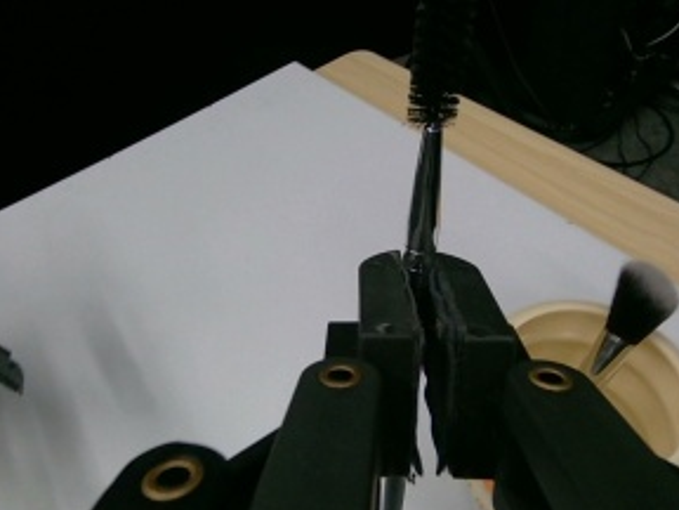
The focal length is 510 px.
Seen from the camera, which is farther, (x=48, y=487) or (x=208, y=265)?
(x=208, y=265)

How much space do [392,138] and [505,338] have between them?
1.475ft

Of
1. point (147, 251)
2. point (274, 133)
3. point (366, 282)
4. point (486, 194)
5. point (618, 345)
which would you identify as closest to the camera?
point (366, 282)

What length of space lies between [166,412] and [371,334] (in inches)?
12.51

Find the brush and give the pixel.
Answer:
[427, 185]

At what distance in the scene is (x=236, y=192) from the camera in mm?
491

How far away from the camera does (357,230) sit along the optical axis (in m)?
0.43

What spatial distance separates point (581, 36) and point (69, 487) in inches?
54.32

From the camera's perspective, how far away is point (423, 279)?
10.0 centimetres

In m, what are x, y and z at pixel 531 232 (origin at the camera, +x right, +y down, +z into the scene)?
(0.151, -0.018, 0.395)

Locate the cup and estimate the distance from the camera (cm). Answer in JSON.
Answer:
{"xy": [677, 397], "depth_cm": 21.3}

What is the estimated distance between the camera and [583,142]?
1402 millimetres

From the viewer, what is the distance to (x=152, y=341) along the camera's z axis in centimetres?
39.4

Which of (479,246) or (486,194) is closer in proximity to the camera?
(479,246)

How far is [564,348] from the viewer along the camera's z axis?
259 millimetres

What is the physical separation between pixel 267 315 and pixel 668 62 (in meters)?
1.49

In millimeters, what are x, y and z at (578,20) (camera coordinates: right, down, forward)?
(587, -576, 1224)

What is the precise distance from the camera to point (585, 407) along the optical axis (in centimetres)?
6.2

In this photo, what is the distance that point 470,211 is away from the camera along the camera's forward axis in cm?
42.2
